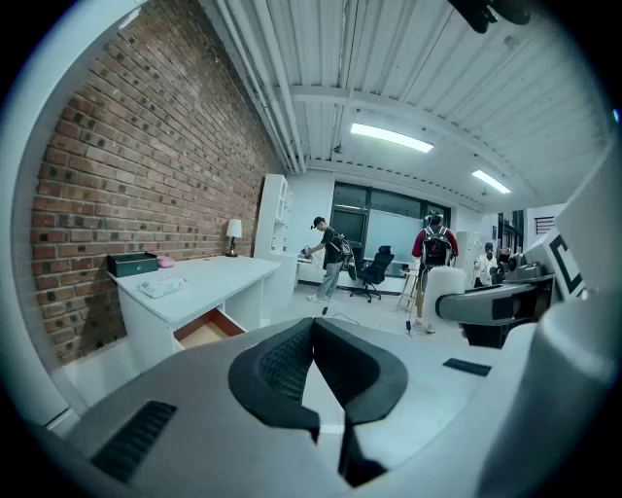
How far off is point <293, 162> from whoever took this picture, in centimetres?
285.9 centimetres

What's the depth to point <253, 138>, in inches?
63.5 inches

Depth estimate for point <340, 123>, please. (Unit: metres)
2.032 metres

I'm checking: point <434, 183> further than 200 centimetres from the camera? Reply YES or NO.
YES

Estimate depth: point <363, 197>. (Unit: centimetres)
381.0 centimetres

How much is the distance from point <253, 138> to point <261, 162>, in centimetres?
45.0 centimetres

